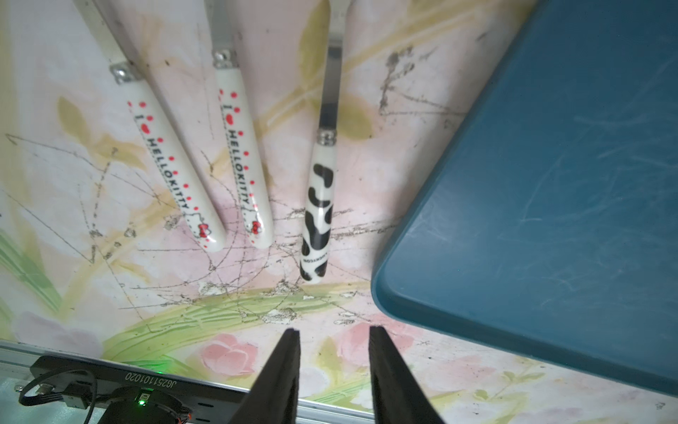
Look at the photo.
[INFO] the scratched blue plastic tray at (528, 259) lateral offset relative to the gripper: 10.7 cm to the right
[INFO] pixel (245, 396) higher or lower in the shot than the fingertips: lower
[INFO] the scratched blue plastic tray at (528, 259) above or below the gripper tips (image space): above
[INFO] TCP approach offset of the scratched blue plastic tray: 4.3 cm
